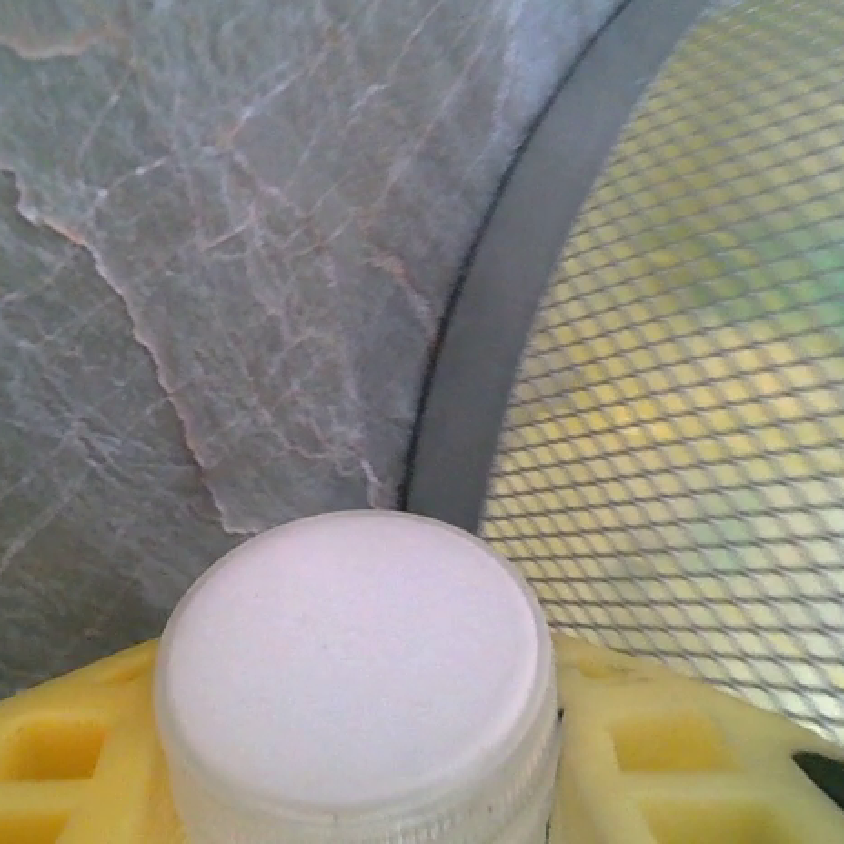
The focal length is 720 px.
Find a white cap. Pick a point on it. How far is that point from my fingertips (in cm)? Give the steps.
Where the fingertips would meet: at (376, 673), depth ≈ 9.4 cm
White cap: at (353, 675), depth ≈ 6.6 cm
Forward = object depth - fingertip depth = 6.6 - 9.4 = -2.8 cm
Right of the fingertips ≈ -0.2 cm
Down from the fingertips ≈ -1.0 cm
Distance = √(forward² + right² + down²) = √((-2.8)² + (-0.2)² + (-1.0)²) = 3.0 cm
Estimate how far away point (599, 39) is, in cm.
11.5
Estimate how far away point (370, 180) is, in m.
0.096
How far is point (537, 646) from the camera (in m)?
0.070
